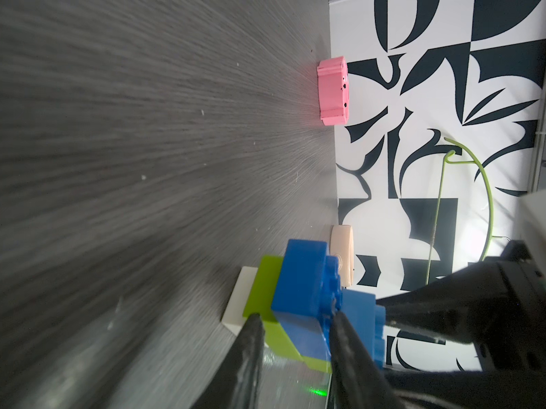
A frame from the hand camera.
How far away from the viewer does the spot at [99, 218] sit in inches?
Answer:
2.8
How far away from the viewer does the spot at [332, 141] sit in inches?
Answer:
19.8
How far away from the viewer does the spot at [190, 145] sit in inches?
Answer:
4.1
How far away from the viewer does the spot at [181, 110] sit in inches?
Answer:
3.9
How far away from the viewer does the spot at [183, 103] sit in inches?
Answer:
3.9
